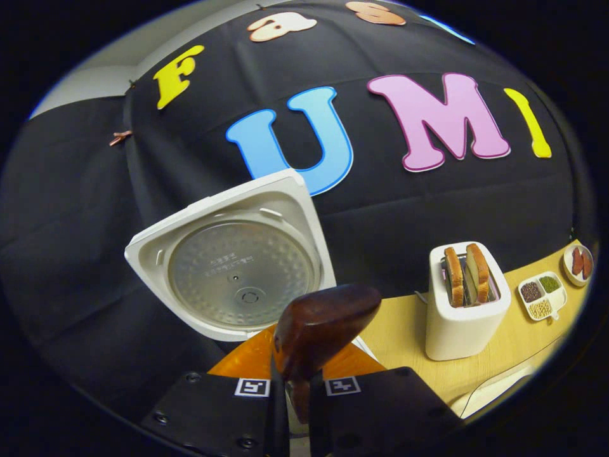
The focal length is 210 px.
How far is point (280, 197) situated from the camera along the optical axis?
201 millimetres

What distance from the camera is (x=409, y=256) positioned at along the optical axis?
49.3cm

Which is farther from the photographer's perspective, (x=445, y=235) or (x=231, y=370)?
(x=445, y=235)

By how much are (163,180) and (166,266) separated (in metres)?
0.461

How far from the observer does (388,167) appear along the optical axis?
435 millimetres

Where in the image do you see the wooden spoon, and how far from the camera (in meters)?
(325, 330), 0.058 meters

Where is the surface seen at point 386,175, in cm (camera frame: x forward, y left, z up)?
(44.3, -19.5, 14.2)

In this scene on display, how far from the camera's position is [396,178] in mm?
438

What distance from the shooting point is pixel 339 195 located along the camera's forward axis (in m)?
0.489

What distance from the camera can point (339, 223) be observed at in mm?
513

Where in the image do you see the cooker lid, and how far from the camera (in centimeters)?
(233, 260), 22.1 centimeters

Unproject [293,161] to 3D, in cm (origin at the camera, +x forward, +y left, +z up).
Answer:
(49.0, 2.6, 19.1)

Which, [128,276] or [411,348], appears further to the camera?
[128,276]

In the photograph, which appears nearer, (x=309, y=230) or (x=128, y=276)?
(x=309, y=230)

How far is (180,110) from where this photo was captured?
0.433 meters

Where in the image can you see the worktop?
[394, 330]

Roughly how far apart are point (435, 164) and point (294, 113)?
0.375 meters

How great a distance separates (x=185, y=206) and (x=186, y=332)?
1.870 feet

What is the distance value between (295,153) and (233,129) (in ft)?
0.651

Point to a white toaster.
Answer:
(464, 317)

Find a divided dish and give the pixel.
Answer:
(542, 297)

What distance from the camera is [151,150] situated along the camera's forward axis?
0.459 metres
